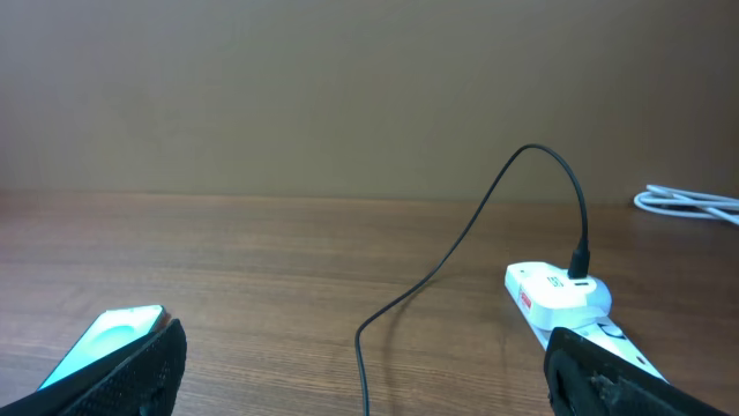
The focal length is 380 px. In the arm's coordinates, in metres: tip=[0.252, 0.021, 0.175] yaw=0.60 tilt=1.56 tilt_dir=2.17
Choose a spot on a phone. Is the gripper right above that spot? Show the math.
Phone: at (121, 325)
Spot straight below the gripper: below the image
Error right in the image ≈ -0.252 m
Error up in the image ≈ 0.212 m
Image right, in the arm's axes = (cos(yaw), sin(yaw)) = (cos(0.60), sin(0.60)) = (0.825, 0.565)
Image up, in the arm's axes = (-sin(yaw), cos(yaw)) = (-0.565, 0.825)
Move = error right * image right + error up * image up = -0.252 * (0.825, 0.565) + 0.212 * (-0.565, 0.825) = (-0.328, 0.033) m
Goal = tip + move = (0.252, 0.021) + (-0.328, 0.033) = (-0.076, 0.054) m
Length of the move = sqrt((-0.328)^2 + 0.033^2) = 0.330 m
Lined up (within 0.02 m)? 0.330 >= 0.02, so no
